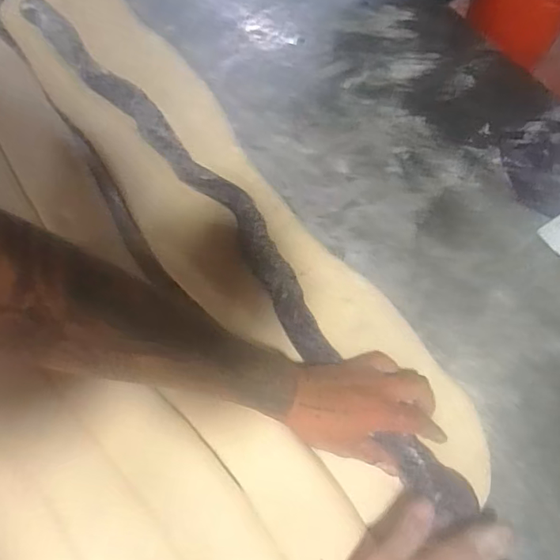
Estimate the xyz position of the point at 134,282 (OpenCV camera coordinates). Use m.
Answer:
(-0.103, 0.003, 0.381)

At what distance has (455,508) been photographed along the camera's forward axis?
18.87 inches

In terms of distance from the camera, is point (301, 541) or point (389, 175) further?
point (389, 175)

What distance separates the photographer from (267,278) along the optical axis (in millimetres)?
576

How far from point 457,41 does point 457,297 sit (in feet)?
1.272

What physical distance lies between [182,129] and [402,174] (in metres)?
0.282

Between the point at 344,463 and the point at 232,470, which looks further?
the point at 344,463

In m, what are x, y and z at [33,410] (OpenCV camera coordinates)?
(-0.237, 0.128, 0.514)

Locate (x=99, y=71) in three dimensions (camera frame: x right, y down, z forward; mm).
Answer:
(-229, -264, 710)

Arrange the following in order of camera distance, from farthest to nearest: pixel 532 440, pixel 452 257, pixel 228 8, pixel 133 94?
pixel 228 8 > pixel 133 94 > pixel 452 257 > pixel 532 440

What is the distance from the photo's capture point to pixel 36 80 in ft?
2.383

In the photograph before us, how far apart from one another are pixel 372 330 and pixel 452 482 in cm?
17.7

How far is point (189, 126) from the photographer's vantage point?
68.4cm

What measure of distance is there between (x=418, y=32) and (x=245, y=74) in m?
0.250

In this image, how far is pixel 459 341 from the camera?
56.9 centimetres

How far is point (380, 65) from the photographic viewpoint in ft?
2.401

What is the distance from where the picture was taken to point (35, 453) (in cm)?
50.3

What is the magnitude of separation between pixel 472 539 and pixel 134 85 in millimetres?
644

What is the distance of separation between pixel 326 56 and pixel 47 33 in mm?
373

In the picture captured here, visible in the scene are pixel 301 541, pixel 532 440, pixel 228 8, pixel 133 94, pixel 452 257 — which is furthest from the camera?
pixel 228 8

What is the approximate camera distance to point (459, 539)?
43.1 cm

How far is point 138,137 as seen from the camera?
685mm

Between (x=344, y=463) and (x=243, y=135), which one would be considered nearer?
(x=344, y=463)
